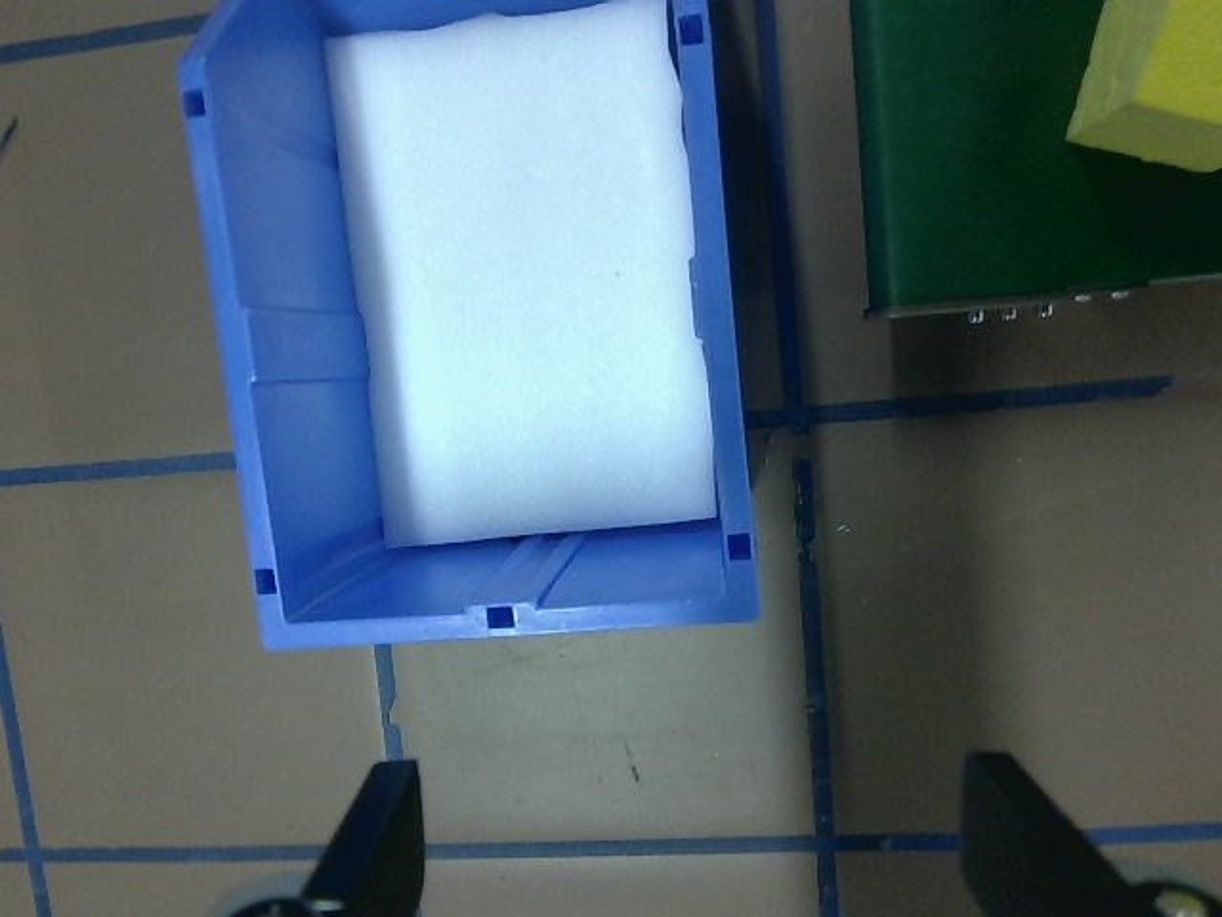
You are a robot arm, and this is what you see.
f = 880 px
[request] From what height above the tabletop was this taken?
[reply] 466 millimeters.
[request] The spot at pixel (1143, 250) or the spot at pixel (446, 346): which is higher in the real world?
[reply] The spot at pixel (1143, 250).
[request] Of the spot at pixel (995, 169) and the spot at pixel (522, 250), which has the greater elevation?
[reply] The spot at pixel (995, 169).
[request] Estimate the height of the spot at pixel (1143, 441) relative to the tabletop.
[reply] 0 millimeters.
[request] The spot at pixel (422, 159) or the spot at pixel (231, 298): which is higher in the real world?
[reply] The spot at pixel (231, 298).
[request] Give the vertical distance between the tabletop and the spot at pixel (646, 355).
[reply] 31 millimeters.
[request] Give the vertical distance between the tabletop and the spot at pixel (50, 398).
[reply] 0 millimeters.
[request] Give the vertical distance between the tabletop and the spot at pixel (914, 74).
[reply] 70 millimeters.
